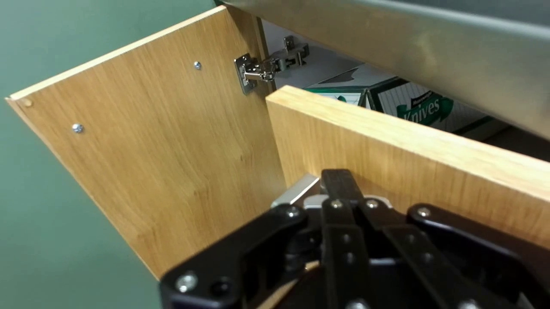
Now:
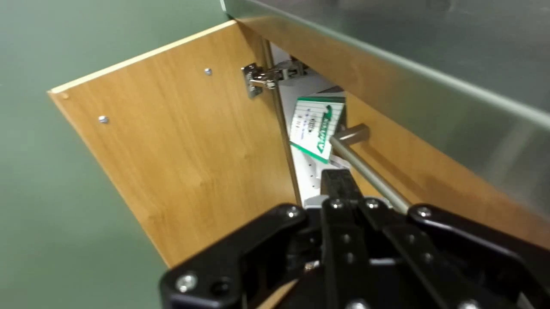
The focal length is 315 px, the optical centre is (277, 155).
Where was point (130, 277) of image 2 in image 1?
[118, 295]
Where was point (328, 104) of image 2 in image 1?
[339, 95]
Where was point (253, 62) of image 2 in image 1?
[246, 53]
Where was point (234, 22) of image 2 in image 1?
[224, 7]
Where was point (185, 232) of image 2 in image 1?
[180, 247]
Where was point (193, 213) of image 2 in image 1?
[187, 225]
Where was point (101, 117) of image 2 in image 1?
[74, 126]
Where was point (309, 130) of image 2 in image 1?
hidden
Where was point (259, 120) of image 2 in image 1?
[255, 118]
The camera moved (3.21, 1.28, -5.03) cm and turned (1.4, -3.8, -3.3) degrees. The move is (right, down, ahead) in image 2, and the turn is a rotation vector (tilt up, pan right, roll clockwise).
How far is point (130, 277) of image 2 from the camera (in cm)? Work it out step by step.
Same point in image 1: (118, 295)
Lens distortion: small
Without the rotation = (118, 295) rotated by (-1.4, 3.8, 3.3) degrees = (134, 291)
Parallax in y = 291 - 277 = 14 px
Pixels from centre = 291 - 155 = 136 px
Depth = (focal length * move down - pixels from centre * move ahead) / parallax = (315 * 1.28 - 136 * (-5.03)) / 14 = (403.2 - (-684.08)) / 14 = 1087.28 / 14 = 77.7 cm
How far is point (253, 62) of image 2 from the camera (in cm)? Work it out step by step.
Same point in image 1: (246, 53)
Lens distortion: small
Without the rotation = (246, 53) rotated by (-1.4, 3.8, 3.3) degrees = (273, 61)
Parallax in x = 273 - 253 = 20 px
Pixels from centre = 273 - 277 = -4 px
Depth = (focal length * move right - pixels from centre * move ahead) / parallax = (315 * 3.21 - (-4) * (-5.03)) / 20 = (1011.15 - 20.12) / 20 = 991.03 / 20 = 49.6 cm
